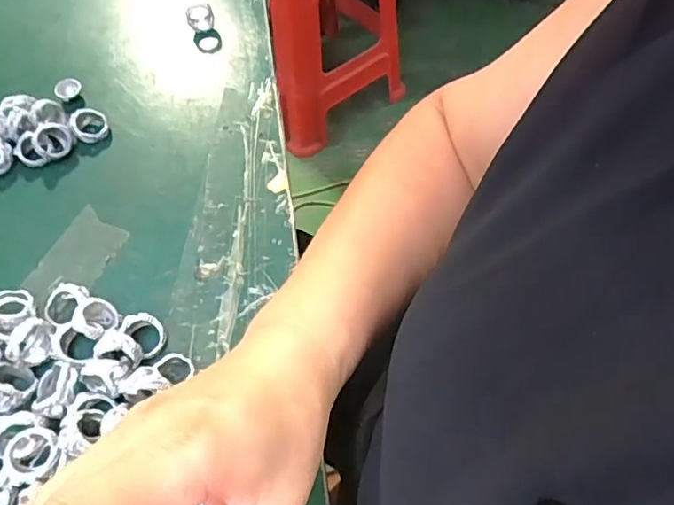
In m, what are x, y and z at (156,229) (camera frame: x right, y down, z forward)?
(-0.126, -0.017, 0.377)

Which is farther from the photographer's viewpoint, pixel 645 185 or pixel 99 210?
pixel 99 210

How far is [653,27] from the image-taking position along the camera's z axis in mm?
179

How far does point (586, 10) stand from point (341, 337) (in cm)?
20.2

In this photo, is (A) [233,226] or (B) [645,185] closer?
(B) [645,185]

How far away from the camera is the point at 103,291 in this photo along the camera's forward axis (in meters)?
0.353

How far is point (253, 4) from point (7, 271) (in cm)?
31.4

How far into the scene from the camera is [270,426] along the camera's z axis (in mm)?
193

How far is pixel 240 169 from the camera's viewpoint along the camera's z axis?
403 millimetres

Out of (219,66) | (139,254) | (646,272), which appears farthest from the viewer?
(219,66)

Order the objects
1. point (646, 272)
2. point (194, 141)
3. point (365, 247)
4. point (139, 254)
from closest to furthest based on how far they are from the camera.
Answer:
point (646, 272)
point (365, 247)
point (139, 254)
point (194, 141)

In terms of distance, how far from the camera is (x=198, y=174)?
0.399m

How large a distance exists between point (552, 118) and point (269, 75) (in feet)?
1.013

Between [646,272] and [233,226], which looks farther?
[233,226]

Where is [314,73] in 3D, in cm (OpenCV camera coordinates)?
(-5.3, -41.9, 122.6)

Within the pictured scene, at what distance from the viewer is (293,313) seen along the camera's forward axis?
0.772 ft

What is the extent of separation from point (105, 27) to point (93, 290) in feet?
0.891

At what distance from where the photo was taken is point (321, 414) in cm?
21.5

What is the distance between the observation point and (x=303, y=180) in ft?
4.229

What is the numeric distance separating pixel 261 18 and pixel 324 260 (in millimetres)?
320

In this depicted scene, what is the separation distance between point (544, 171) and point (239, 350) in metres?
0.144

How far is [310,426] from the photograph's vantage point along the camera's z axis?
0.210 metres

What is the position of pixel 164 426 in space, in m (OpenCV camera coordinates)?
(-0.056, 0.056, 0.178)
